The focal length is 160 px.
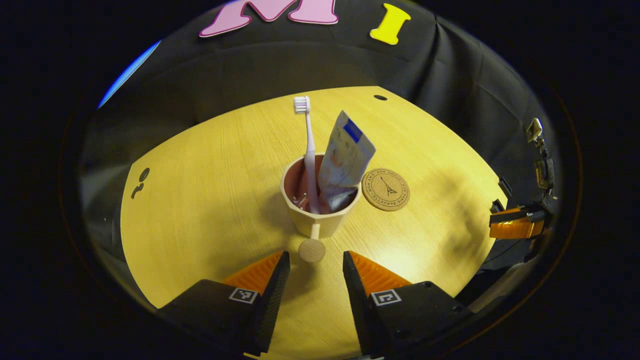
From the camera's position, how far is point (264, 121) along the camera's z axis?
36.4 centimetres

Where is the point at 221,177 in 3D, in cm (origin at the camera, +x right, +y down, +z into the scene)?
(-18.5, -1.4, 26.5)

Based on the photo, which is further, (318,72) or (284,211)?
(318,72)

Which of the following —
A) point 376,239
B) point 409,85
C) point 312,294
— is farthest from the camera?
point 409,85

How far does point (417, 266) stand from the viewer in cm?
18.9

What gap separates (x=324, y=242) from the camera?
213 millimetres

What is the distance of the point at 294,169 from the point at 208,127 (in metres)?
0.382

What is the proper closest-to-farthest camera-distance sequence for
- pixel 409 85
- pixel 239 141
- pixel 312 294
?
pixel 312 294 < pixel 239 141 < pixel 409 85

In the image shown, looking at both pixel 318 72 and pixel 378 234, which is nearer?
pixel 378 234

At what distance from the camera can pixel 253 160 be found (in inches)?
11.41

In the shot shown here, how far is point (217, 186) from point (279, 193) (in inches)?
4.92

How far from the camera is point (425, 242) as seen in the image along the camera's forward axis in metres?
0.212

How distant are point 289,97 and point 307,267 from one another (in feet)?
1.700

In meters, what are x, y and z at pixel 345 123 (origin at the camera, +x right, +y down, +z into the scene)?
(0.018, -0.048, 0.103)

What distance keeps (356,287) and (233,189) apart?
0.253 meters

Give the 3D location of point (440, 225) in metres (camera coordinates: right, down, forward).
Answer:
(0.229, 0.088, 0.229)

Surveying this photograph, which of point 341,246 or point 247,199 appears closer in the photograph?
point 341,246

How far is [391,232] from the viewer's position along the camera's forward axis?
224 millimetres

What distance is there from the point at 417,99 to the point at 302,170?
0.910 m

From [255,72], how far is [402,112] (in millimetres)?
478

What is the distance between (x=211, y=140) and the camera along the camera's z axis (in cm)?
32.4

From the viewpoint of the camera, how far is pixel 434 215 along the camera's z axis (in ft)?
0.789

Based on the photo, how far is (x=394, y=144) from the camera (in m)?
0.338
